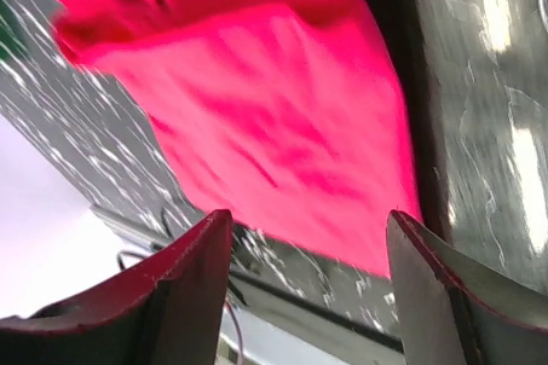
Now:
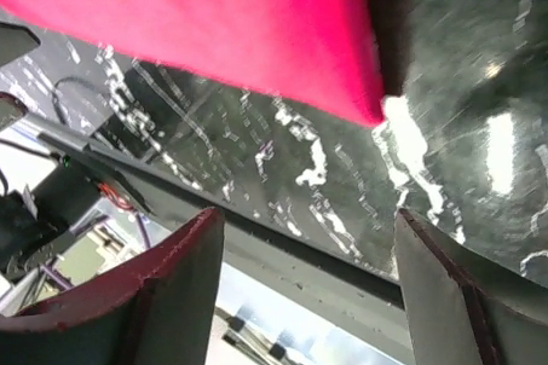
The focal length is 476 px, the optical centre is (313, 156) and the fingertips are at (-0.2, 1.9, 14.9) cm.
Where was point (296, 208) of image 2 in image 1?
[381, 312]
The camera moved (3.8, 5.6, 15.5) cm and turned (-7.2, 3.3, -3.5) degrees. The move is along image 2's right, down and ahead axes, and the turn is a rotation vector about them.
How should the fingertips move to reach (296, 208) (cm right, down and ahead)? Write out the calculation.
Match in image 1: (381, 312)
Lens distortion: small
Without the rotation = (381, 312) rotated by (7.2, -3.3, 3.5) degrees = (344, 250)
Disparity in x = 344 - 296 = 48 px
Pixels from centre = 344 - 313 = 31 px
Depth = (focal length * move right - pixels from centre * move ahead) / disparity = (476 * 3.8 - 31 * 15.5) / 48 = (1808.8 - 480.5) / 48 = 1328.3 / 48 = 27.7 cm
Right of the camera = (x - centre x) * depth / focal length = (296 - 313) * 27.7 / 476 = -1.0 cm
Down from the camera = (y - centre y) * depth / focal length = (208 - 156) * 27.7 / 476 = 3.0 cm
From the fingertips = (right, down, depth) - fingertips = (-1.0, 3.0, 27.7) - (-0.2, 1.9, 14.9) = (-0.8, 1.1, 12.8) cm
Between the fingers? no
